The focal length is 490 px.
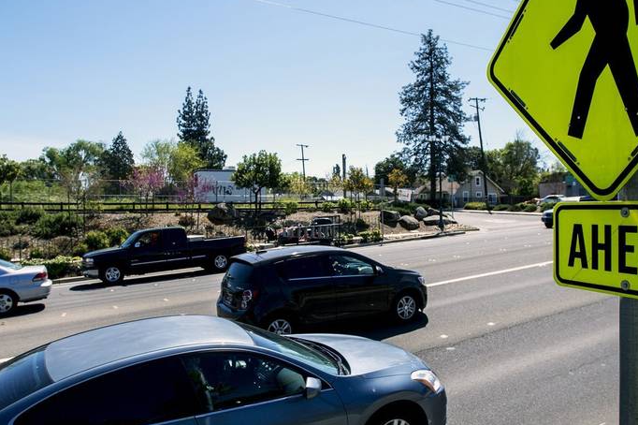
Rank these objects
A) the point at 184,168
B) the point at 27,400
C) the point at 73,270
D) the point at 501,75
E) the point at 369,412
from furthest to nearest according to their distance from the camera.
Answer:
the point at 184,168
the point at 73,270
the point at 369,412
the point at 27,400
the point at 501,75

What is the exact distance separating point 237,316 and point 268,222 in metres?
24.1

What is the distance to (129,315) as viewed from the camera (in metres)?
11.1

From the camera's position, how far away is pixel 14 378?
3633mm

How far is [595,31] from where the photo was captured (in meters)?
1.78

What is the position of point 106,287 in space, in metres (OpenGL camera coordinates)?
(-6.84, -2.44, -16.09)

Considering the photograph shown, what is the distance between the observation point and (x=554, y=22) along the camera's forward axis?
1.93 metres

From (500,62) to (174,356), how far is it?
2.95 metres

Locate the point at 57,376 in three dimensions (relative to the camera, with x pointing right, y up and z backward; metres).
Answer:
(-1.80, -1.14, -3.46)

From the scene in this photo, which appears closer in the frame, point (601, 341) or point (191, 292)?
point (601, 341)

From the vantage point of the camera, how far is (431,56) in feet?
182

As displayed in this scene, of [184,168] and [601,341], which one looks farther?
[184,168]

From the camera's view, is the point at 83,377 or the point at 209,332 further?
the point at 209,332

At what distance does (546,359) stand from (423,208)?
3642cm

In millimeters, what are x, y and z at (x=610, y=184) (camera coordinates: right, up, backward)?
(1031, 96, -1690)

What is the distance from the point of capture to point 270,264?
26.7ft

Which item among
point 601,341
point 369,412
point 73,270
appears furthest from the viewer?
point 73,270

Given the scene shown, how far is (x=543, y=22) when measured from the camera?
1.97m

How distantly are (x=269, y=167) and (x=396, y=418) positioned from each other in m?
31.2

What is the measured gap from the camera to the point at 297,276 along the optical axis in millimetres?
8221

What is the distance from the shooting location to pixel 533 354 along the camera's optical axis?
23.2 ft

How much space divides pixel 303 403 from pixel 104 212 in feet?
95.4

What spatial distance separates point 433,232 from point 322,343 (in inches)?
1161
